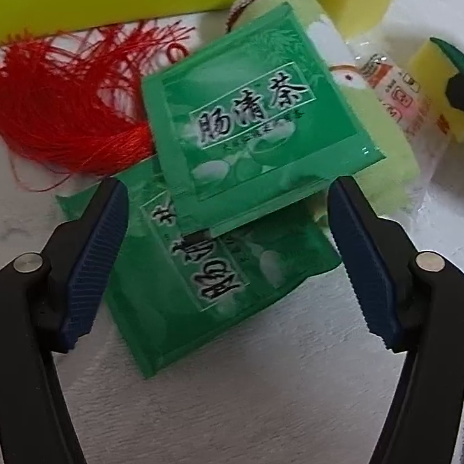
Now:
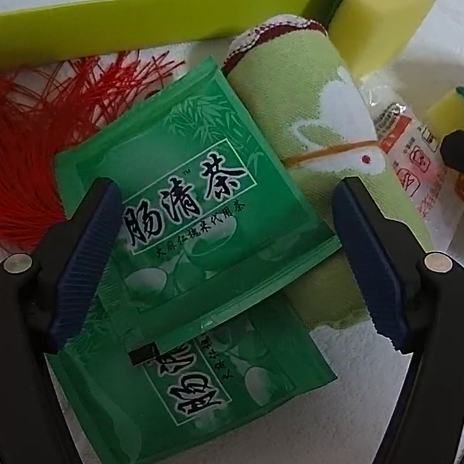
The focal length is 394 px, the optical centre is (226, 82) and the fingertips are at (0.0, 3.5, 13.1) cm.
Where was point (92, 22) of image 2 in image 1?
out of view
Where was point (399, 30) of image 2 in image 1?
out of view
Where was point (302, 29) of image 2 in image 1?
out of view
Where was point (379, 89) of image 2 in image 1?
[363, 45]
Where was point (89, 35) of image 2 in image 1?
[116, 5]
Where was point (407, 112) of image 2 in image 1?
[388, 61]
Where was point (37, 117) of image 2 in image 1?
[73, 70]
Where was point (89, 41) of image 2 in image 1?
[115, 10]
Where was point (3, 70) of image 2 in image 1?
[42, 35]
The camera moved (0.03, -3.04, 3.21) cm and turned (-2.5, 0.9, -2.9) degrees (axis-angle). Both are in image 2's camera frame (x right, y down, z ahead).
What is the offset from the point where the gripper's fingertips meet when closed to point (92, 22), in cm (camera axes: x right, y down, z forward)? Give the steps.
Match in image 1: out of view, so can't triangulate
Estimated depth ≈ 14.4 cm
Right of the camera ≈ -5.1 cm
Down from the camera ≈ -2.3 cm
Offset = (right, down, depth) − fingertips = (-5.1, -2.3, 14.4) − (0.0, 3.5, 13.1) = (-5.1, -5.8, 1.3) cm
Between the fingers? no
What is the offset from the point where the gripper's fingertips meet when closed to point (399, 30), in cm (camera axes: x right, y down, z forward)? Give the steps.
Match in image 1: out of view, so can't triangulate
Estimated depth ≈ 18.9 cm
Right of the camera ≈ 8.9 cm
Down from the camera ≈ -2.7 cm
Offset = (right, down, depth) − fingertips = (8.9, -2.7, 18.9) − (0.0, 3.5, 13.1) = (8.9, -6.2, 5.8) cm
Between the fingers? no
